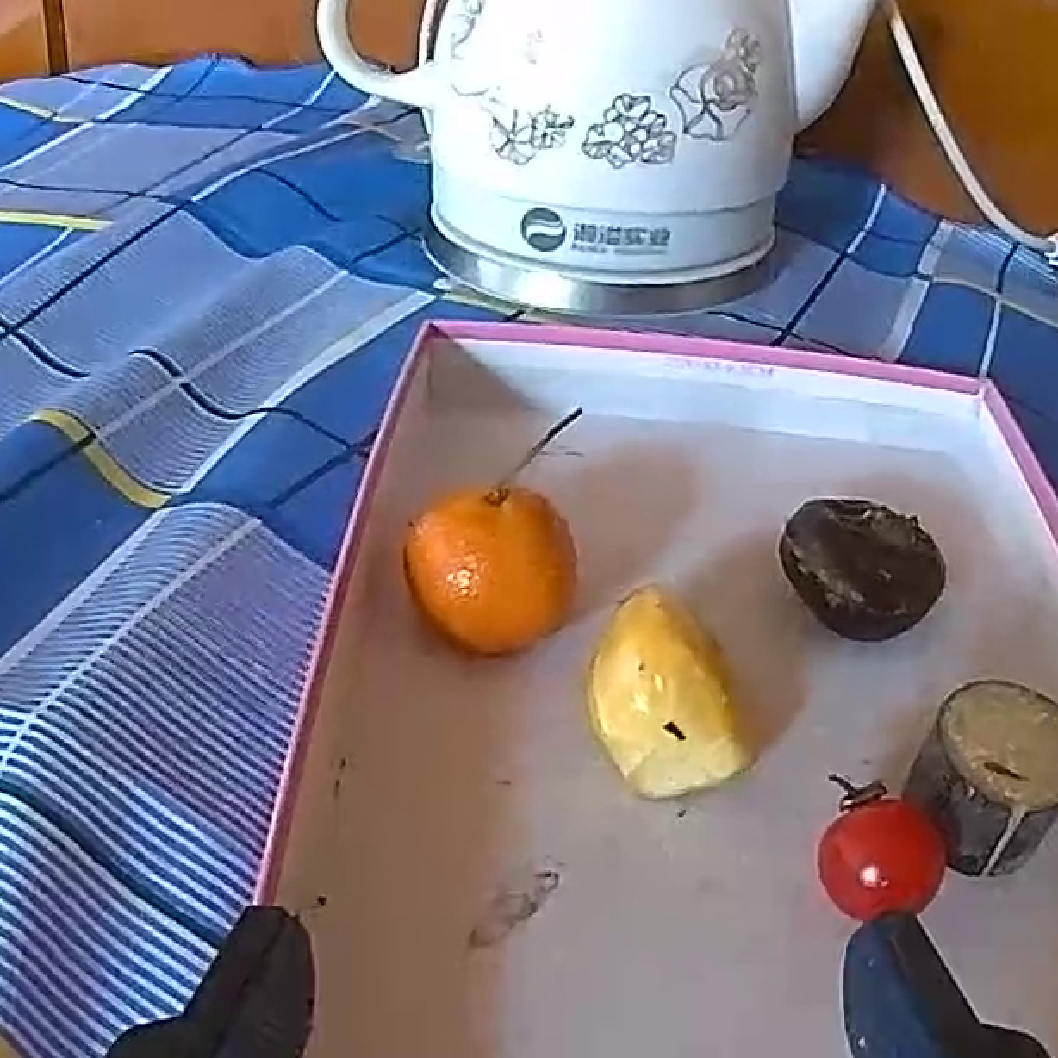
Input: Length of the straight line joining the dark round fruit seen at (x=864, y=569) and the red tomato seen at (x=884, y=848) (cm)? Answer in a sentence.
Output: The Euclidean distance from the dark round fruit seen at (x=864, y=569) to the red tomato seen at (x=884, y=848) measures 8.6 cm.
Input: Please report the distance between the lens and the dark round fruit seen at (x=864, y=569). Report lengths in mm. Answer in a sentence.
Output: Relative to the camera, the dark round fruit seen at (x=864, y=569) sits at a depth of 260 mm.
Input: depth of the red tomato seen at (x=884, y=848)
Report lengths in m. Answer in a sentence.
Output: Relative to the camera, the red tomato seen at (x=884, y=848) sits at a depth of 0.198 m.
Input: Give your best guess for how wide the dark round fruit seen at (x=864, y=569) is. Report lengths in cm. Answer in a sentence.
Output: A gripper closing on the dark round fruit seen at (x=864, y=569) needs an opening of about 4.2 cm.
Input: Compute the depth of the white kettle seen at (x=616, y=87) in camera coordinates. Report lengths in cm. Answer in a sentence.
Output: The distance from the camera to the white kettle seen at (x=616, y=87) is 33.8 cm.
